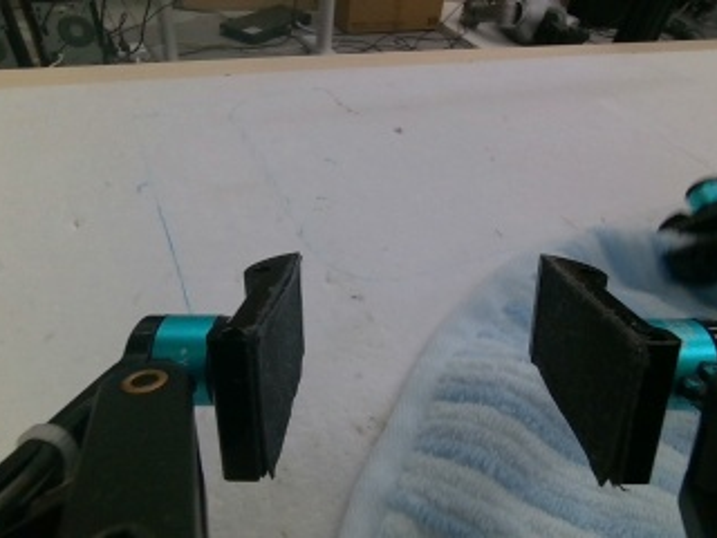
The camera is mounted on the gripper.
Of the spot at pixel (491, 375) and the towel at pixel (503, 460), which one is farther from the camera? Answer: The spot at pixel (491, 375).
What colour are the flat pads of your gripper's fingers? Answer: Black
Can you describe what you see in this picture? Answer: Your two black gripper fingers are held over a white table with a striped blue and white towel on the right, while another dark and teal part shows at the right edge and cables and a box are in the background.
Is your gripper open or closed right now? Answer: Your gripper is open, with a wide gap between its fingers.
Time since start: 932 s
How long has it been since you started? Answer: It has been 932 seconds since the start.
